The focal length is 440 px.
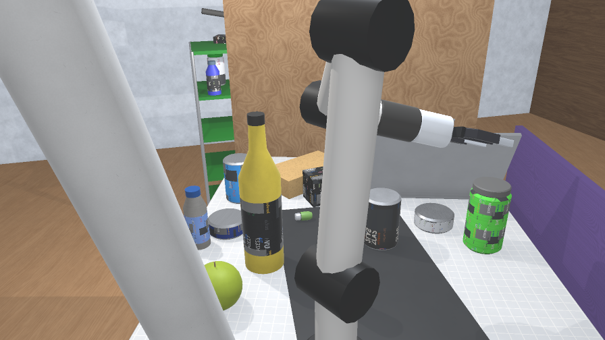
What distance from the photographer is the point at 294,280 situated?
802mm

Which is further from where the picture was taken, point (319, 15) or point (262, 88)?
point (262, 88)

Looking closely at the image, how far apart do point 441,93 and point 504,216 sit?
556 millimetres

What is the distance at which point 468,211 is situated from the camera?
2.850 ft

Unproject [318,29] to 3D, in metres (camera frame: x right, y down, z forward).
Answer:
(0.016, -0.144, 0.447)

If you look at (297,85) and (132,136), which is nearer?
(132,136)

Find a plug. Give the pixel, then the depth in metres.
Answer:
[303,216], 0.993 metres

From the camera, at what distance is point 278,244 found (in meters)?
0.814

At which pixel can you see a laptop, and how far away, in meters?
(437, 166), 1.017 meters

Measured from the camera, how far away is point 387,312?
2.372 ft

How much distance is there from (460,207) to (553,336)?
1.369 ft

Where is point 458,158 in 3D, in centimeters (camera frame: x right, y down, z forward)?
(35.5, -2.7, 99.2)

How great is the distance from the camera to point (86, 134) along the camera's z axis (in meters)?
0.237

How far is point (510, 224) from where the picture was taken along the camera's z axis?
0.975 meters

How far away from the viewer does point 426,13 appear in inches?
47.66

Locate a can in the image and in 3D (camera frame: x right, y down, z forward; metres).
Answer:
[225, 224], at (-0.163, 0.116, 0.930)

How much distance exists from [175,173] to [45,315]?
1.284 m

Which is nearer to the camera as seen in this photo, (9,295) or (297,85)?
(297,85)

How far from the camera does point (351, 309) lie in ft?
1.709

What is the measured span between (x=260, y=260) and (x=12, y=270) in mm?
1572
